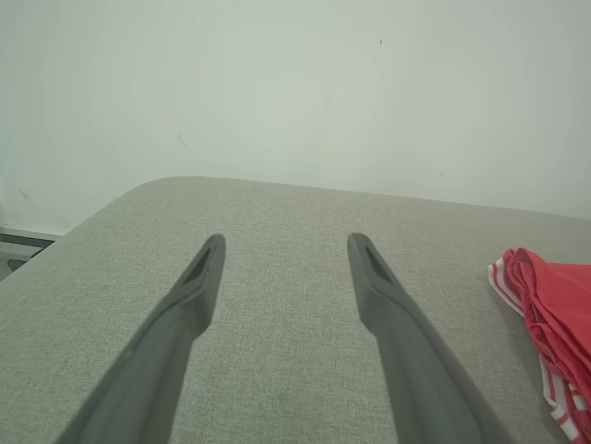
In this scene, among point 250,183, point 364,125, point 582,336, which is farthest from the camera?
point 364,125

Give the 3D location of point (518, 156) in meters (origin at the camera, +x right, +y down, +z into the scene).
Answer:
(0.473, -0.138, 0.639)

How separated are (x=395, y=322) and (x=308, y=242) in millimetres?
266

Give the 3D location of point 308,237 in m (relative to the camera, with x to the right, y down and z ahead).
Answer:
(0.016, 0.018, 0.349)

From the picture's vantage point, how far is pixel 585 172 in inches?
25.30

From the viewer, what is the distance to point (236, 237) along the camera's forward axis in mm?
339

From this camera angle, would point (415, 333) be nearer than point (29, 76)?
Yes

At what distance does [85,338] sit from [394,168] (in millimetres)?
624

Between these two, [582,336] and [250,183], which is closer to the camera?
[582,336]

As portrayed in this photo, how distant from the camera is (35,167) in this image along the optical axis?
70.7 cm

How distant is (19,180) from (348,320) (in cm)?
92.2

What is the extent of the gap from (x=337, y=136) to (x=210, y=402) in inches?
22.19

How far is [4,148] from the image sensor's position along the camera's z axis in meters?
0.689

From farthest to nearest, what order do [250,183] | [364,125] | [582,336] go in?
1. [364,125]
2. [250,183]
3. [582,336]

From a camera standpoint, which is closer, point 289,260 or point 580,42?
point 289,260

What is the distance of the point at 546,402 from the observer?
20.2 cm

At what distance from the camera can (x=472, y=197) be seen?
2.240 ft

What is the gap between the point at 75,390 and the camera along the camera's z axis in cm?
18.7

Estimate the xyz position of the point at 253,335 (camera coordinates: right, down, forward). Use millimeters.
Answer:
(-33, 90, 231)

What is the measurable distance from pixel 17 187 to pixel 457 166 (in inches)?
42.88

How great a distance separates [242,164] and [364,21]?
363 millimetres

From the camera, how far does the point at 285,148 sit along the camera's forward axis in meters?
0.659

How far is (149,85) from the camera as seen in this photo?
615 mm
